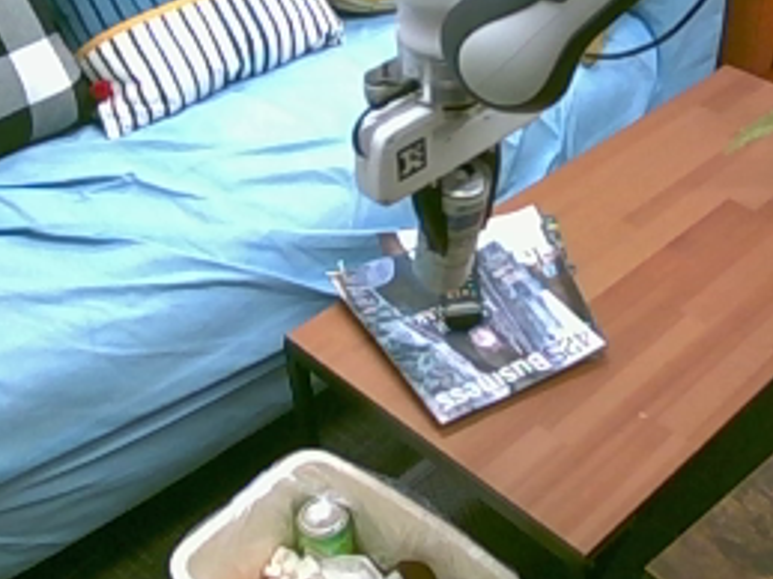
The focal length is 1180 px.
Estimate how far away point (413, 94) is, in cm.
97.2
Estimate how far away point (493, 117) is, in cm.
104.1
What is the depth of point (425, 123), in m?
0.977
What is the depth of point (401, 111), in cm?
96.5
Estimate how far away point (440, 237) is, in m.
1.078
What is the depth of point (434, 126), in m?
0.991
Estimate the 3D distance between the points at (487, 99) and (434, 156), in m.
0.170
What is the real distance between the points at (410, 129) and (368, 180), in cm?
5.7
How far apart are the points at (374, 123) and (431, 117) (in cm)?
5.1
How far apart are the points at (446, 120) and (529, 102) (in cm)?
17.4
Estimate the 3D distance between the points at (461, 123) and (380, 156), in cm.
8.7
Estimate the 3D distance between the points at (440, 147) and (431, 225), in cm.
9.9
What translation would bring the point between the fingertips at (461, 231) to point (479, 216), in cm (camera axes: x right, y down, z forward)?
1.7, -1.4, 0.7
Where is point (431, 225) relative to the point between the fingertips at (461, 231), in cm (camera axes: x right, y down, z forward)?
-2.6, -0.6, -3.5
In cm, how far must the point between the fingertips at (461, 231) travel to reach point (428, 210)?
6.1
